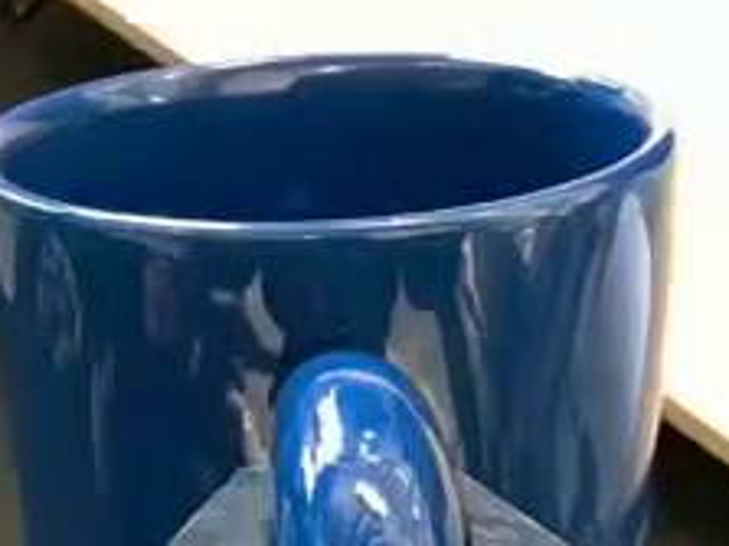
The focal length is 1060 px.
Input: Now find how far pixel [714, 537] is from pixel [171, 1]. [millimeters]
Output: 210 mm
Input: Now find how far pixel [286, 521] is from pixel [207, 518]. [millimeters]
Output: 12 mm
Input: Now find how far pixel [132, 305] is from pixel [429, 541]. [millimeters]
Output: 52 mm
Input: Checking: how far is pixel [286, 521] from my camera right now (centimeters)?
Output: 8.3 cm
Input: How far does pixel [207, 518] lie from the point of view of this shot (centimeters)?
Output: 9.3 cm
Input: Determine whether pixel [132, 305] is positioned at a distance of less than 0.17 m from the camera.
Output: yes
